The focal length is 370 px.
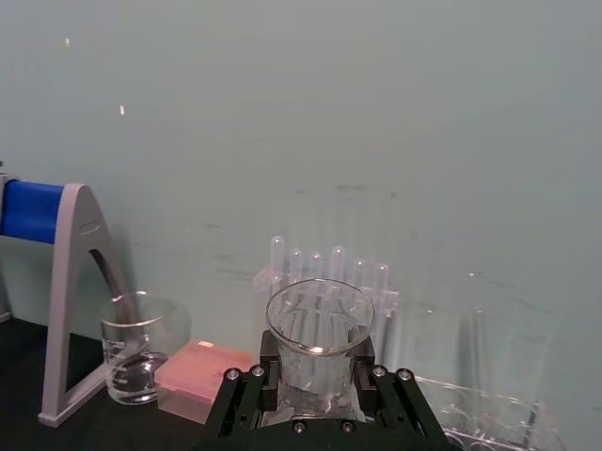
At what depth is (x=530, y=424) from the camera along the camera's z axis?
405mm

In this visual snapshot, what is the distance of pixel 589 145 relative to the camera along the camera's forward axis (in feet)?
1.108

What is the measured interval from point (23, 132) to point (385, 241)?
0.540 m

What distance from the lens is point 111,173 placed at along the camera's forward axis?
1.678 feet

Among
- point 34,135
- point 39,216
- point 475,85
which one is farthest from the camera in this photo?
point 34,135

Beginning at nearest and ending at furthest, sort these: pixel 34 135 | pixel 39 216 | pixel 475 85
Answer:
pixel 475 85
pixel 39 216
pixel 34 135

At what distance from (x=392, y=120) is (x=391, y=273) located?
17.0cm

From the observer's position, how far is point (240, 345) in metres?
0.516

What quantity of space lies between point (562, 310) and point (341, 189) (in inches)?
10.30

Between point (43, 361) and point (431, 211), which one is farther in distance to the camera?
point (43, 361)

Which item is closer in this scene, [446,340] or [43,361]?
[446,340]

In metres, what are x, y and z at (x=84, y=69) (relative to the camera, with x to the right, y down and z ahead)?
(-0.282, -0.205, 0.483)

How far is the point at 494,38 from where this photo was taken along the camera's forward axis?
1.115 ft

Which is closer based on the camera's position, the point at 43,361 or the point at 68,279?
the point at 68,279

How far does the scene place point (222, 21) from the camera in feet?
1.355

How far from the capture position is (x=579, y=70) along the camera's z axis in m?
0.327

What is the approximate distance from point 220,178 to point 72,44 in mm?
267

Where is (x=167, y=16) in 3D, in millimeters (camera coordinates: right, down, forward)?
(-154, -246, 432)

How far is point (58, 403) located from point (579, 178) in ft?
1.980

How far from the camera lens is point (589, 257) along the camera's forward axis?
1.183 ft

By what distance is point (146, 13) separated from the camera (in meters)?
0.439

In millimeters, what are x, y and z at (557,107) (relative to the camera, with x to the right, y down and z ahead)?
(238, -109, 338)

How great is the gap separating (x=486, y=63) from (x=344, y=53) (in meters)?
0.137
